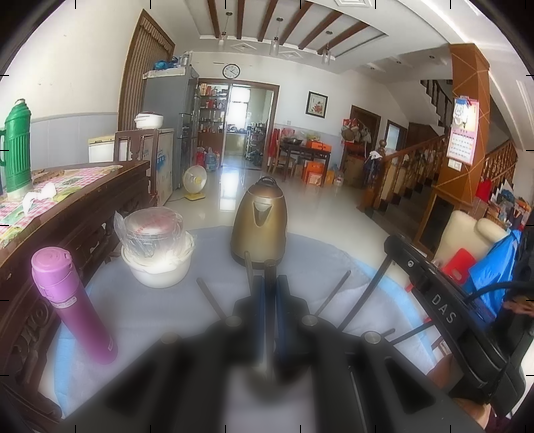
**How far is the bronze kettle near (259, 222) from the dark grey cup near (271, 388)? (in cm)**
Around 36 cm.

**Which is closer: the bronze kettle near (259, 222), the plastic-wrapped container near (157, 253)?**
The plastic-wrapped container.

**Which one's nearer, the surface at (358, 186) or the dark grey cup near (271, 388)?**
The dark grey cup near (271, 388).

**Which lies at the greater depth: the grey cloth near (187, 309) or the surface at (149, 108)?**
The surface at (149, 108).

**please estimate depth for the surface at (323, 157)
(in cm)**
Around 386 cm.

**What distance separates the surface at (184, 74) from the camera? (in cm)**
Around 193 cm.

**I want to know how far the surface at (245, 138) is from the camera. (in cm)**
Around 441 cm.

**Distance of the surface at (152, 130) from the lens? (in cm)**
Around 119 cm.

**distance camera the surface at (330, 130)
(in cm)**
Around 420 cm.

